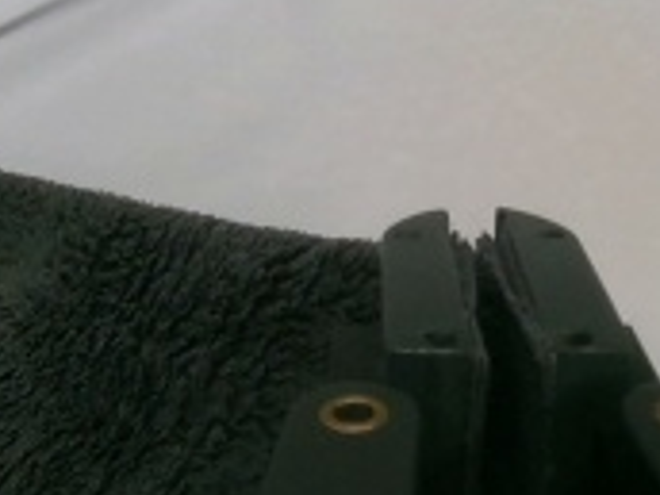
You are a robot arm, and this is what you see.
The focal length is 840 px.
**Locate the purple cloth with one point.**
I can't spot any purple cloth.

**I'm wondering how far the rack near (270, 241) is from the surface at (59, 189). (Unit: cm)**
I don't see the rack anywhere in the frame.

